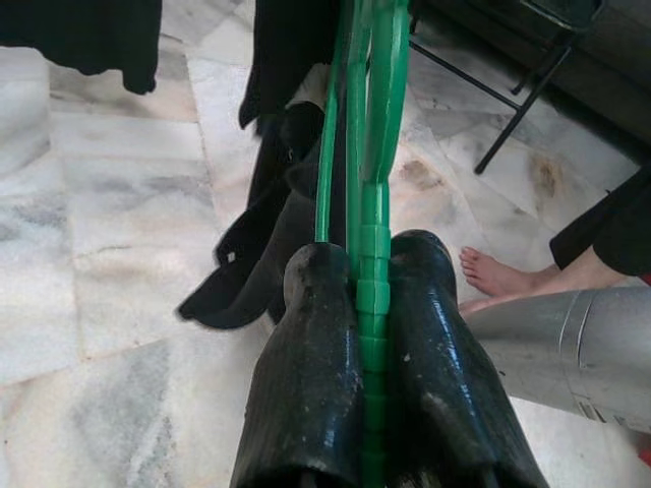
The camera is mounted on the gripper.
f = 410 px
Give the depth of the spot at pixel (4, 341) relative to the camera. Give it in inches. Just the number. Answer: 25.8
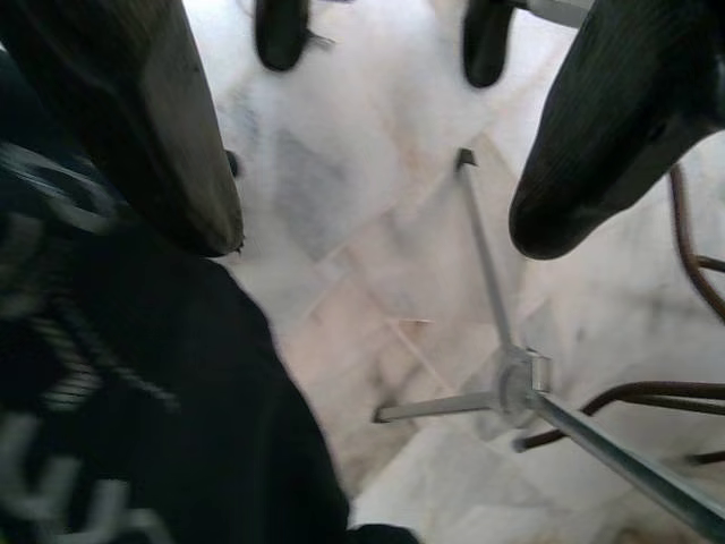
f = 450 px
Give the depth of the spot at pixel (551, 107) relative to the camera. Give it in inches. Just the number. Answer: 3.1
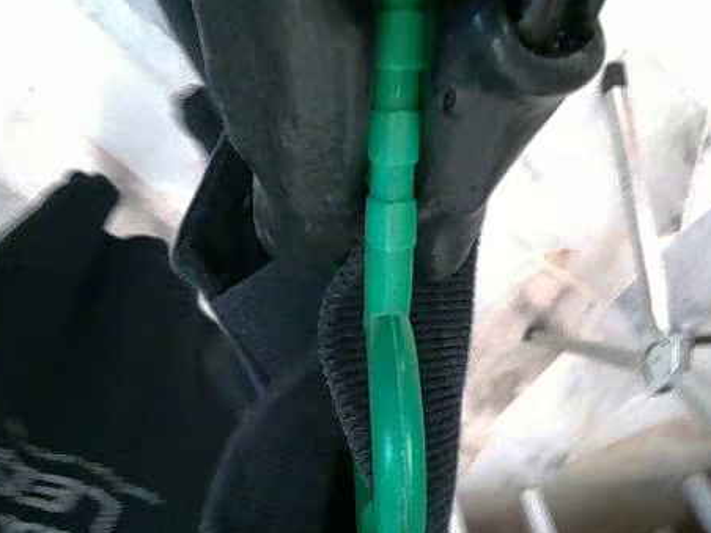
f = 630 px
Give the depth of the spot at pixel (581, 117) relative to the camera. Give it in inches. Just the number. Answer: 33.4
